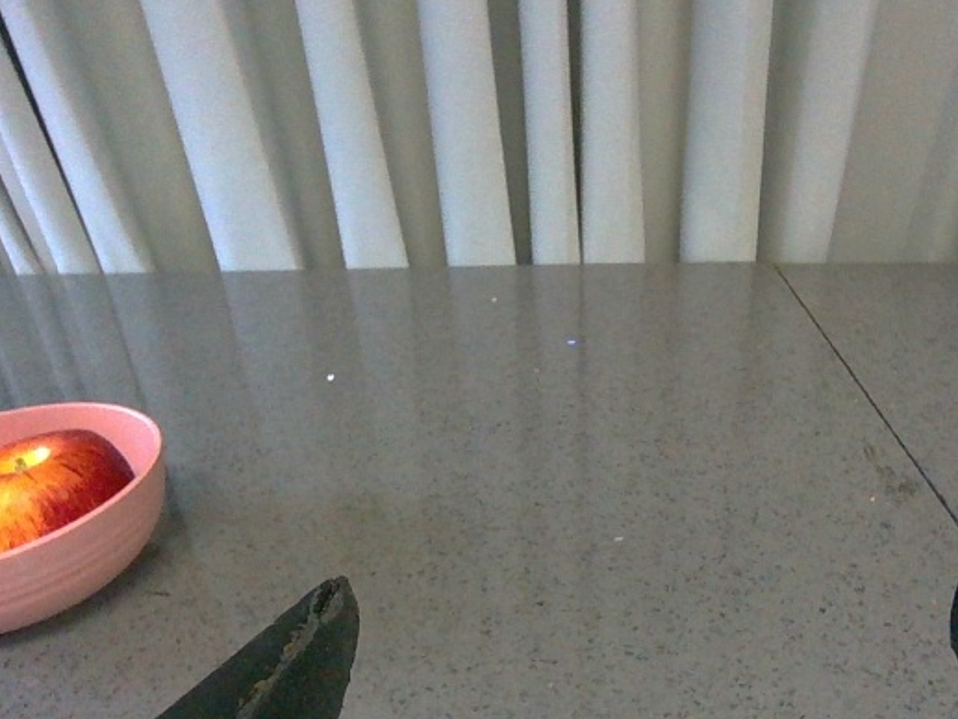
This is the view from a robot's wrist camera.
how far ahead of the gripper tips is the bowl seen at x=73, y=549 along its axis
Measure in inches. Something like 5.6 inches.
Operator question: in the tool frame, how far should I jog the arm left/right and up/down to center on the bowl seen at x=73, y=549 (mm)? Move 199 millimeters left and 110 millimeters down.
